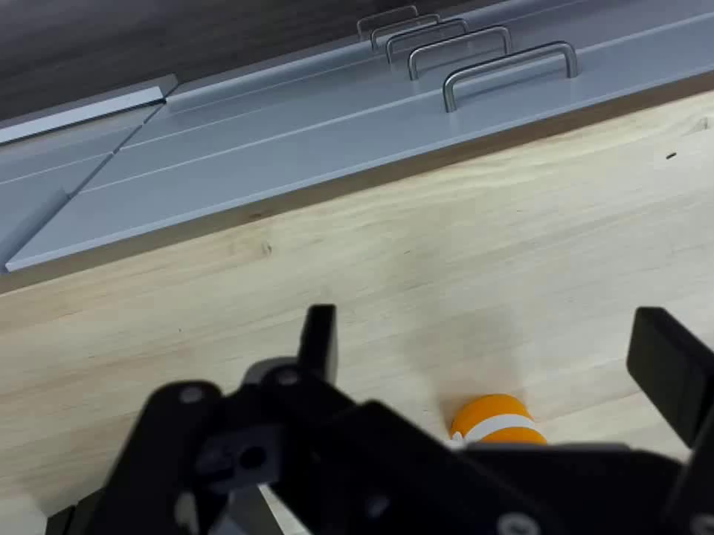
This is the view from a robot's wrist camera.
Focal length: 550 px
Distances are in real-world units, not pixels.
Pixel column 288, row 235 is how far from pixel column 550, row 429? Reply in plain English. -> Measured in 3D, the distance from pixel column 550, row 429 to pixel column 288, row 235 is 27.6cm.
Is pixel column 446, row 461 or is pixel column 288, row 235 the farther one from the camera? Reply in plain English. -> Of pixel column 446, row 461 and pixel column 288, row 235, the camera is farther from pixel column 288, row 235.
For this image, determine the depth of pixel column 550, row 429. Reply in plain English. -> Looking through the camera, pixel column 550, row 429 is about 44.4cm away.
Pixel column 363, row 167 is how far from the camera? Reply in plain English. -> Pixel column 363, row 167 is at a depth of 35.7cm.
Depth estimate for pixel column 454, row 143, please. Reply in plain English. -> The distance from the camera to pixel column 454, row 143 is 35.3cm.
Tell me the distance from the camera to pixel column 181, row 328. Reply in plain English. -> Pixel column 181, row 328 lies at roughly 35.8cm from the camera.
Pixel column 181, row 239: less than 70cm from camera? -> yes
